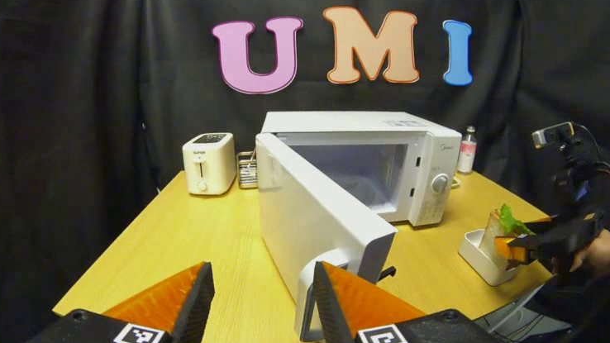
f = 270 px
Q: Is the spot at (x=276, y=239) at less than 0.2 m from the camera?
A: no
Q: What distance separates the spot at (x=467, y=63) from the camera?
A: 83.0 cm
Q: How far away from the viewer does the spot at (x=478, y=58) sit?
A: 82.1 cm
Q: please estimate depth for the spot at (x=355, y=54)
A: 79.2 cm
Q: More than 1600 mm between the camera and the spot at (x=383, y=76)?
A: no
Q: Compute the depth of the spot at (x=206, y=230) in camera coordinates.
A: 51.0 cm
